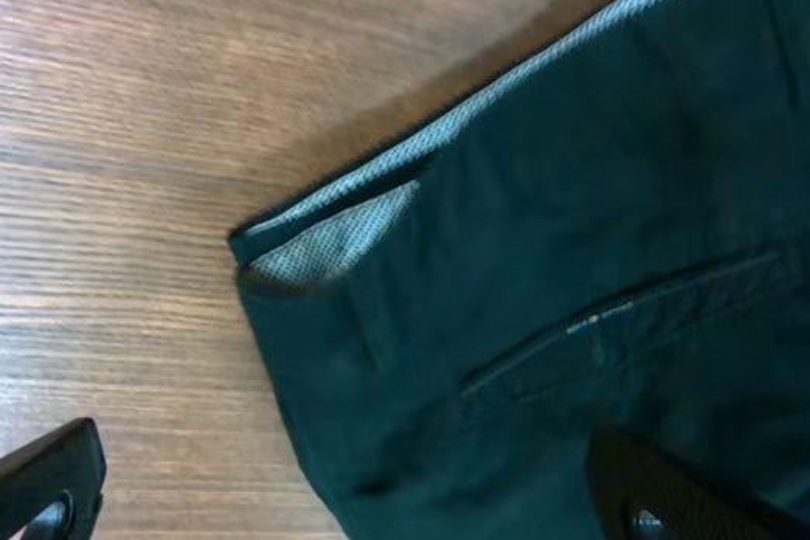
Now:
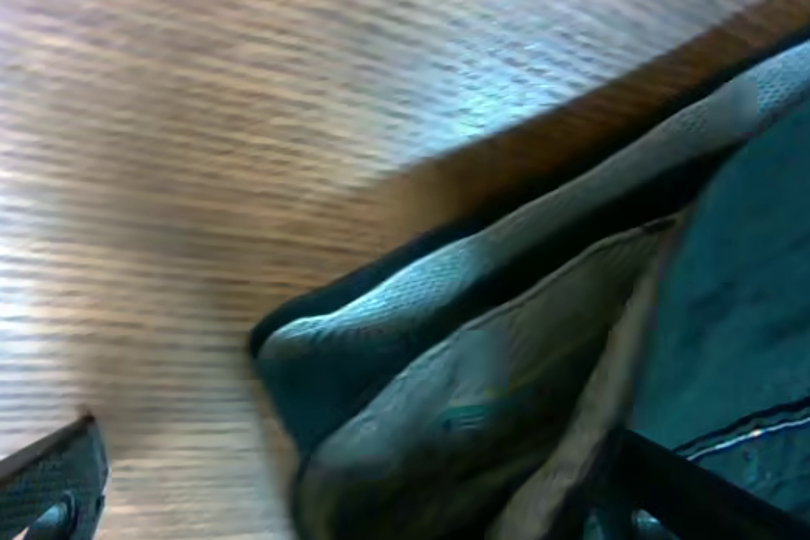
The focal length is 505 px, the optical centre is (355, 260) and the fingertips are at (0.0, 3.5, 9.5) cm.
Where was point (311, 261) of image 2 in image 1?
[262, 192]
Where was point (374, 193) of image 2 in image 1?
[294, 151]
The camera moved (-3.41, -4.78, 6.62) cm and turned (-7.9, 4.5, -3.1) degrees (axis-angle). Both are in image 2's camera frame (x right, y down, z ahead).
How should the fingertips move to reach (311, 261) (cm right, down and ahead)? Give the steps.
Match in image 1: (262, 192)
Lens distortion: small
Corrected for the turn = (262, 192) rotated by (7.9, -4.5, 3.1) degrees = (223, 111)
Disparity in y = 111 - 261 = -150 px
Pixels from centre = 111 - 260 = -149 px
Depth = (focal length × move down - pixels from centre × move ahead) / disparity = (505 × (-4.78) - (-149) × 6.62) / (-150) = (-2413.9 - (-986.38)) / (-150) = -1427.52 / (-150) = 9.5 cm
Right of the camera = (x - centre x) × depth / focal length = (311 - 355) × 9.5 / 505 = -0.8 cm
Down from the camera = (y - centre y) × depth / focal length = (261 - 260) × 9.5 / 505 = 0.0 cm
Offset = (right, down, depth) - fingertips = (-0.8, 0.0, 9.5) - (0.0, 3.5, 9.5) = (-0.8, -3.5, 0.0) cm
Is that point where the fingertips would close? no
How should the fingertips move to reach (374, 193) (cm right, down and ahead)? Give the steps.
Match in image 1: (294, 151)
Lens distortion: small
Corrected for the turn = (294, 151) rotated by (7.9, -4.5, 3.1) degrees = (258, 69)
Disparity in y = 69 - 193 = -124 px
Pixels from centre = 69 - 260 = -191 px
Depth = (focal length × move down - pixels from centre × move ahead) / disparity = (505 × (-4.78) - (-191) × 6.62) / (-124) = (-2413.9 - (-1264.42)) / (-124) = -1149.48 / (-124) = 9.3 cm
Right of the camera = (x - centre x) × depth / focal length = (374 - 355) × 9.3 / 505 = 0.3 cm
Down from the camera = (y - centre y) × depth / focal length = (193 - 260) × 9.3 / 505 = -1.2 cm
Offset = (right, down, depth) - fingertips = (0.3, -1.2, 9.3) - (0.0, 3.5, 9.5) = (0.3, -4.7, -0.2) cm
Is that point where the fingertips would close? no
